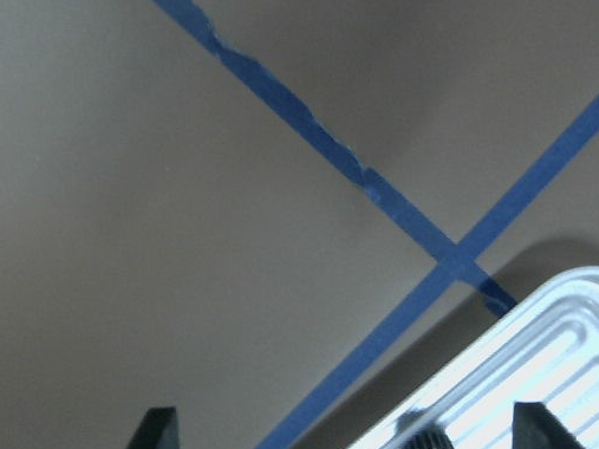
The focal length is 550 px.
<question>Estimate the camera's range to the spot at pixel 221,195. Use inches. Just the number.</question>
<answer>8.6</answer>
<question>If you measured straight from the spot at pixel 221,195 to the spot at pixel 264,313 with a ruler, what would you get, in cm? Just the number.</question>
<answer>5.1</answer>
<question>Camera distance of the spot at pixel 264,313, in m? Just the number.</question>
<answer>0.224</answer>
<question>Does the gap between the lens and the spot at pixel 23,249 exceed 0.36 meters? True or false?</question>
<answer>false</answer>
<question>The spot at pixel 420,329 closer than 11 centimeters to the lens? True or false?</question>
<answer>false</answer>
